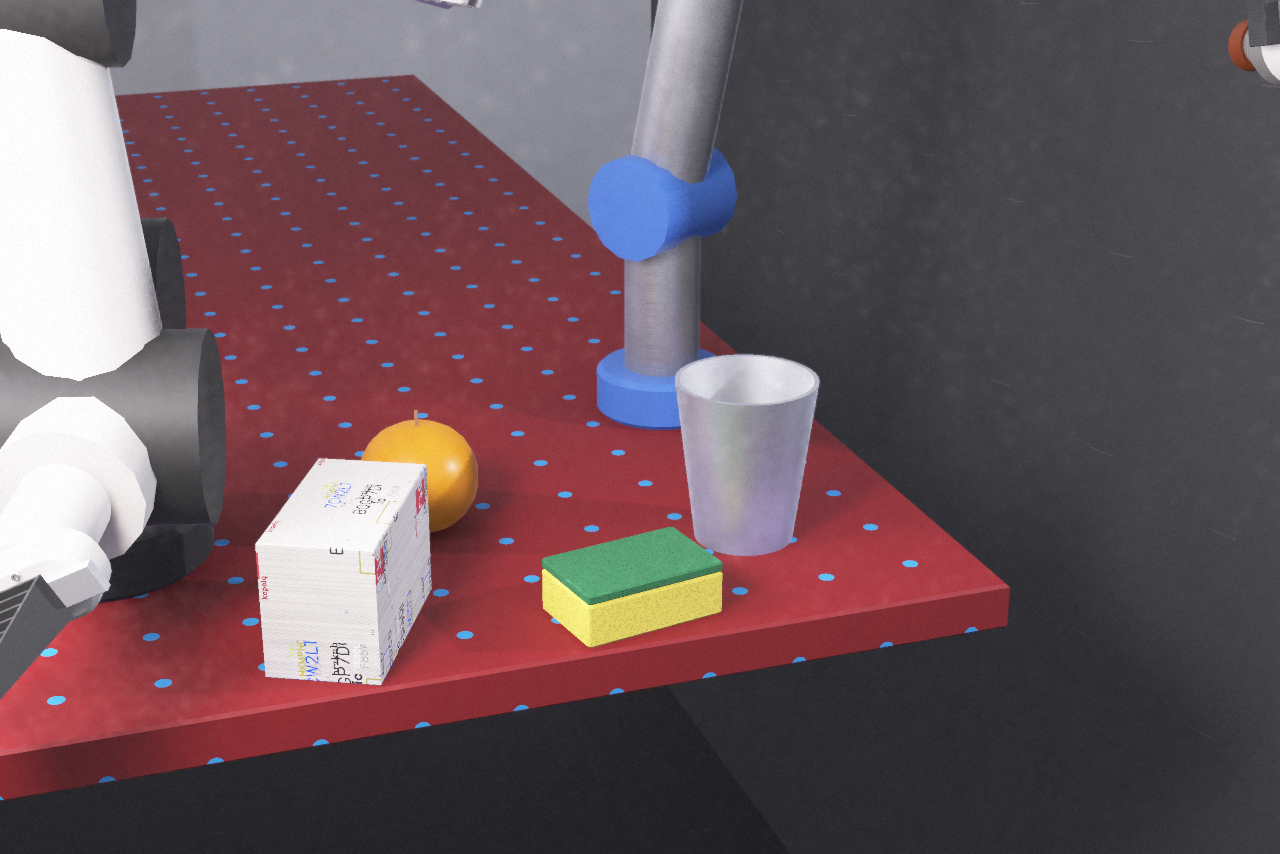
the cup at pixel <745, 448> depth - 1203 mm
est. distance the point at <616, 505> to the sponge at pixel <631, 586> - 189 mm
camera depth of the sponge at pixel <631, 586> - 1127 mm
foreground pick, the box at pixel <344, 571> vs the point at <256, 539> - The box at pixel <344, 571>
